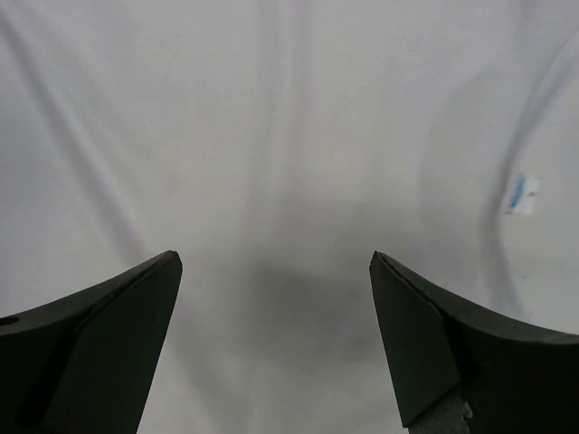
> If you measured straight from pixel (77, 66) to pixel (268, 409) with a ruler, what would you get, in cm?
My estimate is 27.2 cm.
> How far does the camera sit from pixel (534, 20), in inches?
7.8 in.
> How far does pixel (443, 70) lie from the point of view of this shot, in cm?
Depth: 20.8 cm.
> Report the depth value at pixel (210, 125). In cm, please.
Looks like 23.0 cm.
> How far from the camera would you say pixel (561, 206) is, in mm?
The camera is 209 mm from pixel (561, 206).
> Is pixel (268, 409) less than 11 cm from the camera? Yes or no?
no
